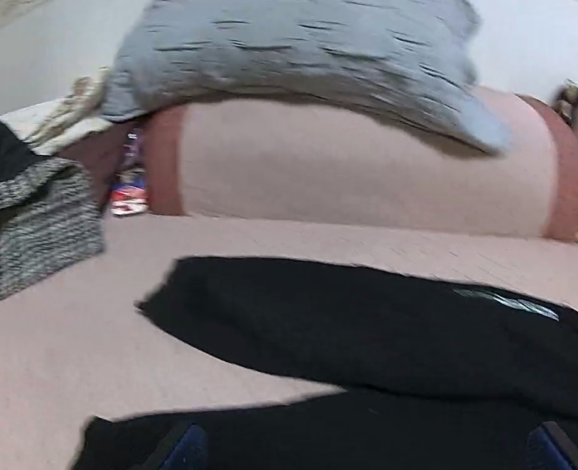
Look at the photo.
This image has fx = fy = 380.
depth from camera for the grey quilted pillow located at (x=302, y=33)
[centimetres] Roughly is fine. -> around 51 centimetres
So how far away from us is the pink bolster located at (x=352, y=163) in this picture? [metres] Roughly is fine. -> around 0.57 metres
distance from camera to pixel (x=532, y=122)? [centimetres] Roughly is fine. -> around 55 centimetres
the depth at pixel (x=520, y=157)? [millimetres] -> around 529 millimetres
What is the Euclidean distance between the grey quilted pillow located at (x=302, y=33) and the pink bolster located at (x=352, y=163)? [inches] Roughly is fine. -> around 9 inches
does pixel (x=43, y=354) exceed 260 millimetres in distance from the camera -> yes
